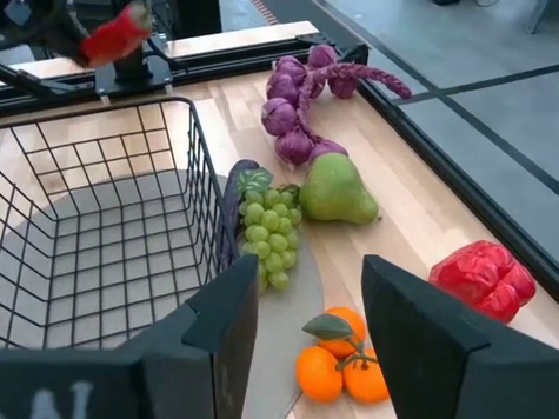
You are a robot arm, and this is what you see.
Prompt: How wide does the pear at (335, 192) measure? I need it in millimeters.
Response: 73 millimeters

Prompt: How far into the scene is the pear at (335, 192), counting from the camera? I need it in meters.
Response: 0.415 meters

